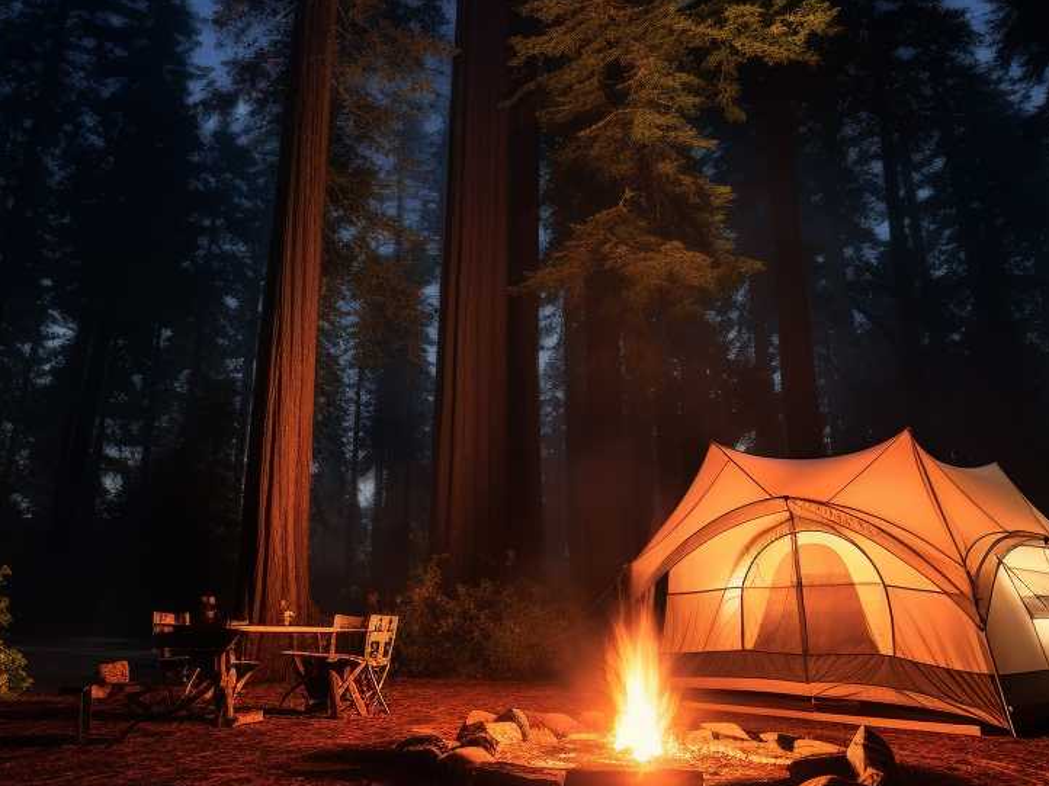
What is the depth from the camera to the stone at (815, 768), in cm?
429.7
